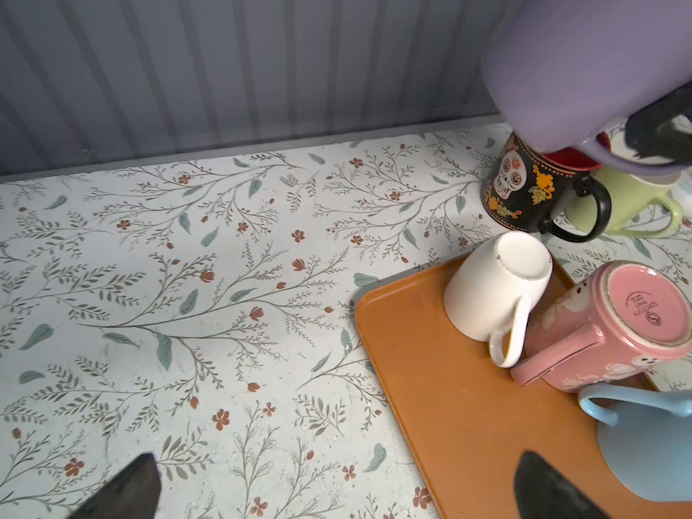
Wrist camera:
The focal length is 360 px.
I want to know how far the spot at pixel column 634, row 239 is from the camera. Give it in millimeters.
500 mm
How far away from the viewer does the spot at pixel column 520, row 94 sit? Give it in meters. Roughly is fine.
0.20 m
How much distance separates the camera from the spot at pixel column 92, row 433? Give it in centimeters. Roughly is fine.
32 cm
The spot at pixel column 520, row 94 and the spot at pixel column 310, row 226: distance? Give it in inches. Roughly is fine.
12 in
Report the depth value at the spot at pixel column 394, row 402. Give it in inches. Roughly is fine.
14 in
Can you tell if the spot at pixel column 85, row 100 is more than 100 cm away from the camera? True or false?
false
